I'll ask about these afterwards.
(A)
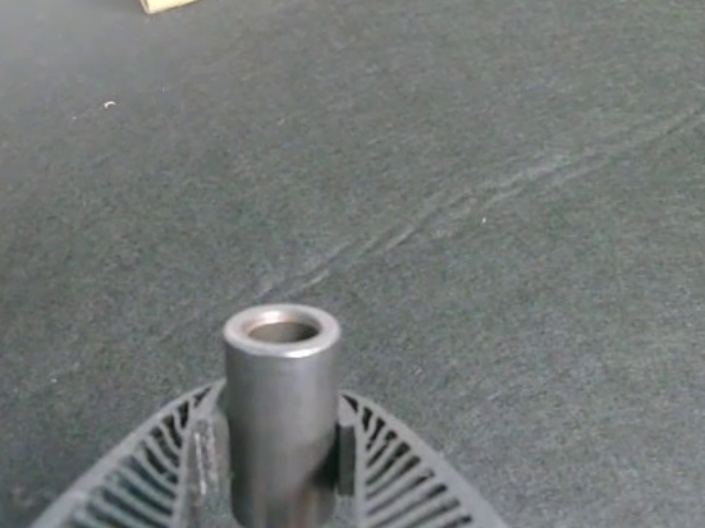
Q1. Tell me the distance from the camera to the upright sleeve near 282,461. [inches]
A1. about 4.5 inches

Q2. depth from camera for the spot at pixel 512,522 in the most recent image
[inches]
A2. about 8.6 inches

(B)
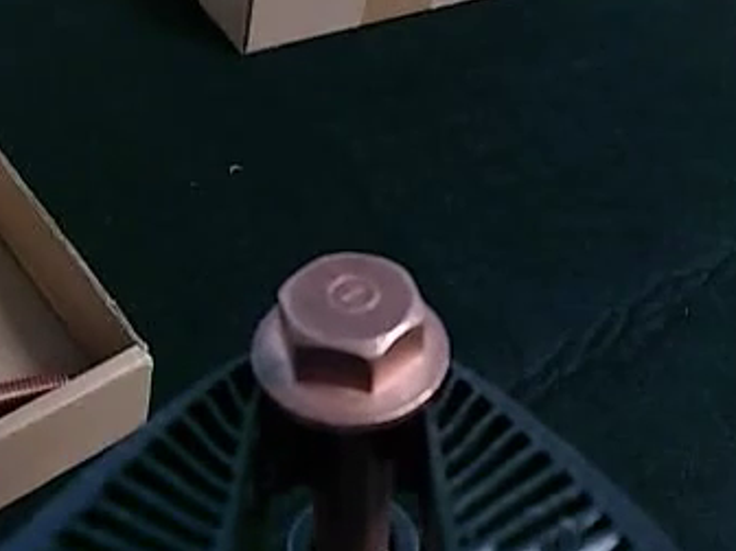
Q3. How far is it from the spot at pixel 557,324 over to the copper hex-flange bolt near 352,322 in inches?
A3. about 10.5 inches

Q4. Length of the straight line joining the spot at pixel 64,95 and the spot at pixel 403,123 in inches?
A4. about 5.3 inches

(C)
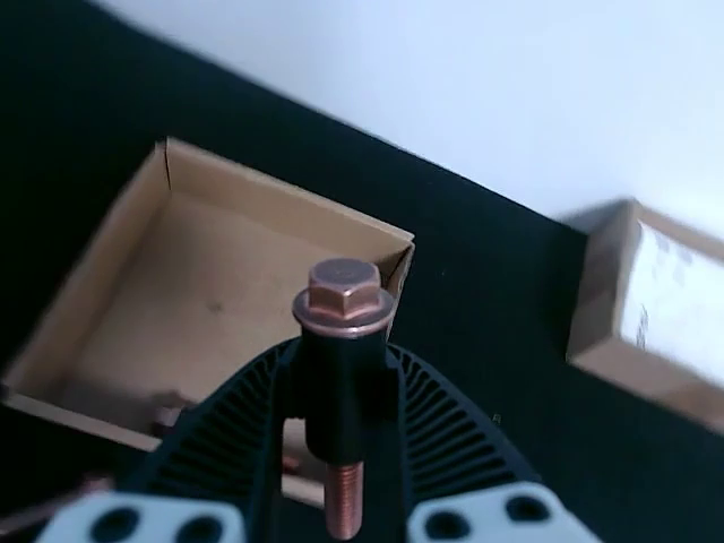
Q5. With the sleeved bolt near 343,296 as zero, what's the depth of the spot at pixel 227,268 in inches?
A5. about 8.1 inches

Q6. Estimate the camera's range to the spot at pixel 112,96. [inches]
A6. about 13.9 inches

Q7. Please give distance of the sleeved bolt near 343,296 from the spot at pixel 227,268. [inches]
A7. about 8.7 inches

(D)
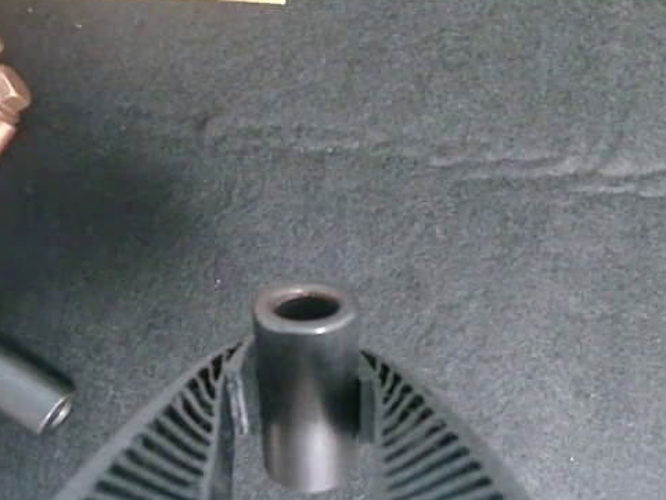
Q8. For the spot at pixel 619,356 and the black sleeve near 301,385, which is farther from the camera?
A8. the spot at pixel 619,356

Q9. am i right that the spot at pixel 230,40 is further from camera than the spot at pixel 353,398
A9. yes

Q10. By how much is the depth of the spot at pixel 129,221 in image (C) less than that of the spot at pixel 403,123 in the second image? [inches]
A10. 5.4 inches

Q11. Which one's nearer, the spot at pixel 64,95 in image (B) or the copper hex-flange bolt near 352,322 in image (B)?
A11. the copper hex-flange bolt near 352,322 in image (B)

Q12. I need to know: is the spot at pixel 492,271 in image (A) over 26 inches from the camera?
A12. no

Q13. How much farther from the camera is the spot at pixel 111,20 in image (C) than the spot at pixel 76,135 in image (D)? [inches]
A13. 6.3 inches

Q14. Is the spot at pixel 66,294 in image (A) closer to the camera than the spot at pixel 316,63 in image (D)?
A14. no

